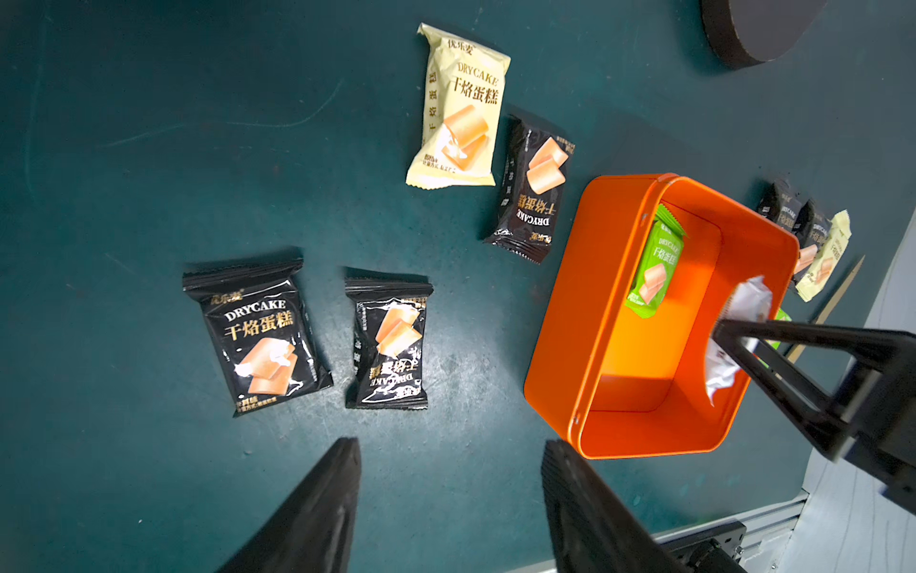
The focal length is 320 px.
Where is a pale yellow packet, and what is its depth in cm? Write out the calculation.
Location: (465, 68)
Edge pixels: (424, 106), (499, 112)
Apparent span = √((499 − 424)² + (112 − 106)²) = 75 px
True span ≈ 4.2 cm
Depth = focal length × true span ÷ apparent span = 320 × 4.2 ÷ 75 = 17.9 cm
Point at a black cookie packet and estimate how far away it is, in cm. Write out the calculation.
Location: (539, 153)
Edge pixels: (502, 183), (561, 198)
Apparent span = √((561 − 502)² + (198 − 183)²) = 61 px
True span ≈ 4.0 cm
Depth = focal length × true span ÷ apparent span = 320 × 4.0 ÷ 61 = 21.0 cm
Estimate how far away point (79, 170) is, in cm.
13.7
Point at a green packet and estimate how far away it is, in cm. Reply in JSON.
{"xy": [663, 249], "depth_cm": 25.6}
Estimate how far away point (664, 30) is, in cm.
22.8
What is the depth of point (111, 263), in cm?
14.8
